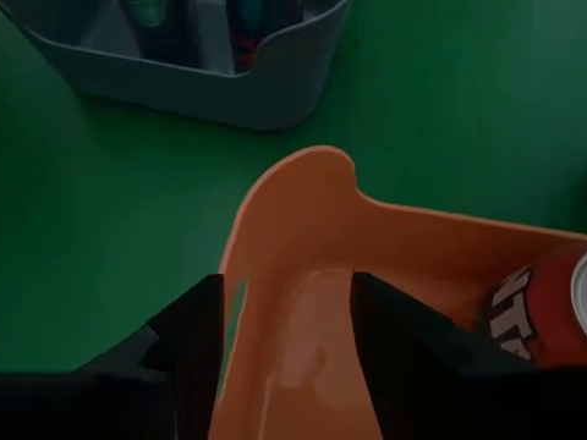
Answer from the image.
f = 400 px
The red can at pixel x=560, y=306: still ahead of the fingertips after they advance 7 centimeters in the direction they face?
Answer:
no
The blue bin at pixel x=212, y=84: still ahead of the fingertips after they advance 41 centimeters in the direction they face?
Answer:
no
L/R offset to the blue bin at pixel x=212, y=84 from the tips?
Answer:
3 centimeters to the left
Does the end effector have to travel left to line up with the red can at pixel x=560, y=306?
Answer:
no
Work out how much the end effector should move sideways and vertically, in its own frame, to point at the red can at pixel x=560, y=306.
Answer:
10 centimeters to the right; 2 centimeters down
